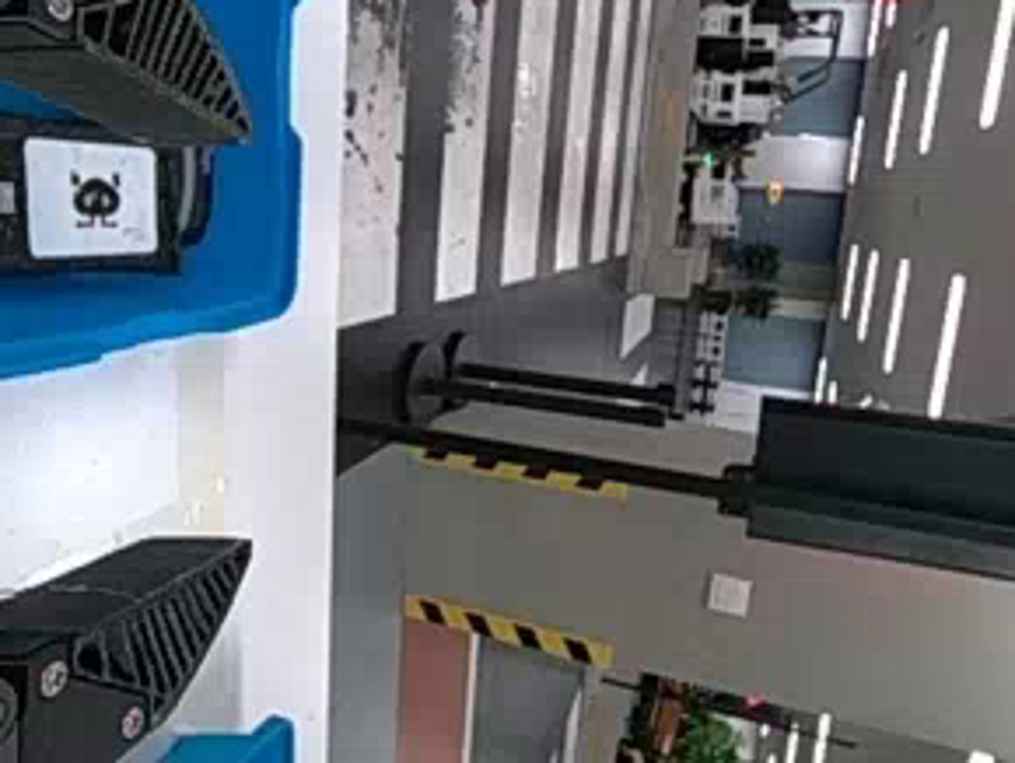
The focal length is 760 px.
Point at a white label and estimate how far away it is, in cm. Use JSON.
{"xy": [92, 180], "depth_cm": 37.7}
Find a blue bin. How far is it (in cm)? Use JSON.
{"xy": [19, 327], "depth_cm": 33.6}
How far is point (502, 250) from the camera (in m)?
3.450
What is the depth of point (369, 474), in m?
2.457
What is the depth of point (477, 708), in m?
3.928
